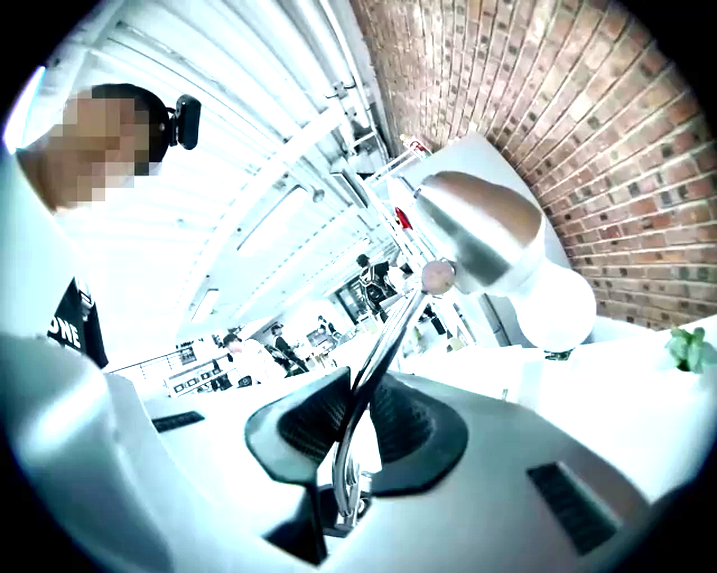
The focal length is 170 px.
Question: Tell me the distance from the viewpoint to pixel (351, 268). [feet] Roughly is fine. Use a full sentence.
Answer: Relative to the camera, pixel (351, 268) sits at a depth of 13 ft.

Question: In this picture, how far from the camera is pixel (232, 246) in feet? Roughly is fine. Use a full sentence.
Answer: Pixel (232, 246) sits 8 ft from the camera.

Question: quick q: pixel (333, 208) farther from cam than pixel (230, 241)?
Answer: Yes

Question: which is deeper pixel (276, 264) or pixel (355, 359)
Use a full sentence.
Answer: Looking at pixel (276, 264) and pixel (355, 359), the one further back is pixel (276, 264).

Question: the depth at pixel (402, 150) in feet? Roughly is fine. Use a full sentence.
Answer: Pixel (402, 150) appears at a camera distance of 5 ft.

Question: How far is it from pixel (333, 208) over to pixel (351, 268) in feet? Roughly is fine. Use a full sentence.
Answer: Going straight from pixel (333, 208) to pixel (351, 268) covers 5 ft.

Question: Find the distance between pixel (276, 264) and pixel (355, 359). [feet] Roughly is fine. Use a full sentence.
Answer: Pixel (355, 359) lies at a distance from pixel (276, 264) of about 10 ft.

